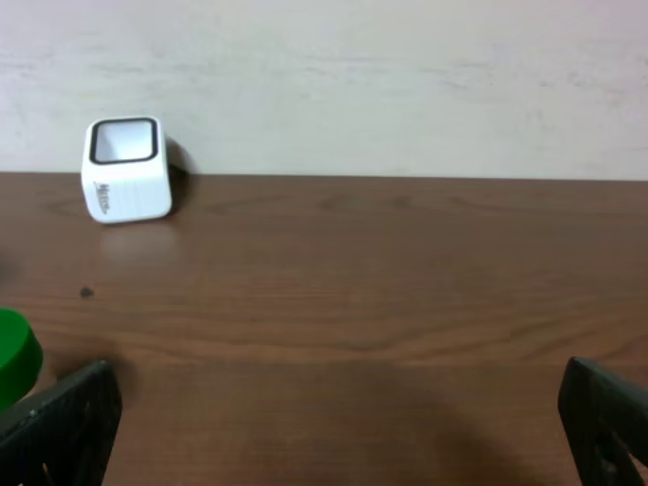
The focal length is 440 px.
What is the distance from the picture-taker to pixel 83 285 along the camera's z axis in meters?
0.398

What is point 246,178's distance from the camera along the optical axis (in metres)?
0.601

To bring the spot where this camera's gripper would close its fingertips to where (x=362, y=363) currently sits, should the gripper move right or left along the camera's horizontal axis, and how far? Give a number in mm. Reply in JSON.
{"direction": "right", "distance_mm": 26}

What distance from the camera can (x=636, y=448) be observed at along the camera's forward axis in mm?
72

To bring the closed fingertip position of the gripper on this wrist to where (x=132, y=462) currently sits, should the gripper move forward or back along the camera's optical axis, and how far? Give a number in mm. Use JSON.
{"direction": "forward", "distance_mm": 158}

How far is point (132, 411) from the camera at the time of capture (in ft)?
0.929

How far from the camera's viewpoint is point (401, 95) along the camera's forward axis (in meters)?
0.548

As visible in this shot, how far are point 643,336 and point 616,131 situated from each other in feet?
1.129

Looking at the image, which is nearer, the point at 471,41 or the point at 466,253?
the point at 466,253

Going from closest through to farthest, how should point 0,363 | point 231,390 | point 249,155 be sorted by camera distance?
point 0,363
point 231,390
point 249,155

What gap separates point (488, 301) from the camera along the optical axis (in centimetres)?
37.6

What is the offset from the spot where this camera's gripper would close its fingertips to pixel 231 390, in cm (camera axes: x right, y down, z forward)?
(-6.4, 6.5, 20.2)

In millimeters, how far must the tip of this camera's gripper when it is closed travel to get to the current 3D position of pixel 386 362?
233

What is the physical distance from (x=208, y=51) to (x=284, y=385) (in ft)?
1.360

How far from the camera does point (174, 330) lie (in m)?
0.349

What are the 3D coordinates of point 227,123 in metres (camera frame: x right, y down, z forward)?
(-0.126, -0.156, 0.575)

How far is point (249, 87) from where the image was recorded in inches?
21.62

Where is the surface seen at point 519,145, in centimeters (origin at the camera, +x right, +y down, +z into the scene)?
(26.2, -13.1, 57.9)

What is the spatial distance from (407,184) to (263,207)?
19.7cm

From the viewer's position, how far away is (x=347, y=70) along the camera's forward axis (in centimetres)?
53.5

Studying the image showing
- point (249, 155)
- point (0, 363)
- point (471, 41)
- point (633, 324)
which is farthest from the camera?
point (249, 155)

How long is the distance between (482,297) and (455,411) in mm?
128

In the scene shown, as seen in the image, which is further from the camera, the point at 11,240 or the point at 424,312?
the point at 11,240

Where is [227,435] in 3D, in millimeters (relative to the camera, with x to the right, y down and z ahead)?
(-59, 117, 268)

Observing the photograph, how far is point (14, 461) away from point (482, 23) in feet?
1.880

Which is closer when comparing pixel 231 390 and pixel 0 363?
pixel 0 363

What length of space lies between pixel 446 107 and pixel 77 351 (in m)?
0.481
